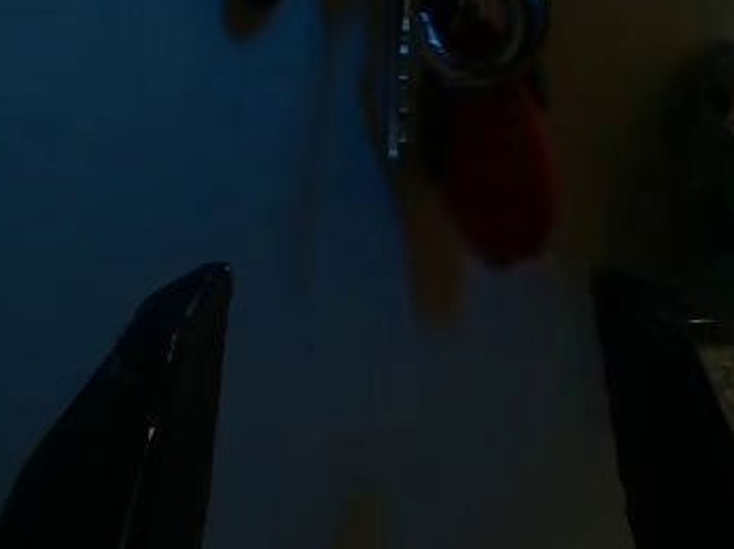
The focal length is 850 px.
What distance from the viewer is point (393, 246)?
0.167 m

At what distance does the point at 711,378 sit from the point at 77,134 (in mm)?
93

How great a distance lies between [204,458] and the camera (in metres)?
0.099

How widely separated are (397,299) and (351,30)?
0.173 feet

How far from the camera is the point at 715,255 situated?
248mm

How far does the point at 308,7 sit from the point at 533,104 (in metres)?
0.046

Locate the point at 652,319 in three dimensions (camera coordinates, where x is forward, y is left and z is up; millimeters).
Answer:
(94, -31, -5)

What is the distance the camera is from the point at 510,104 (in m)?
0.156

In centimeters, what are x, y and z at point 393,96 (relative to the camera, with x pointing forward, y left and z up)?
(16.0, -0.5, 3.4)

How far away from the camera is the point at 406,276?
170 mm

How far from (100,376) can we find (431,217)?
0.097m

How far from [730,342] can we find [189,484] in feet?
0.186

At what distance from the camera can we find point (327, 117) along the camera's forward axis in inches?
6.07

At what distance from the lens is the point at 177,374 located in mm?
85

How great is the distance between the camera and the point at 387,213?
165 mm

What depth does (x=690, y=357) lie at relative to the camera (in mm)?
85

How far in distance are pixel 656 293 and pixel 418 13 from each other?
0.070 m

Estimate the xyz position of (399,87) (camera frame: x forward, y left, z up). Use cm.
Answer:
(15.8, -0.6, 3.5)
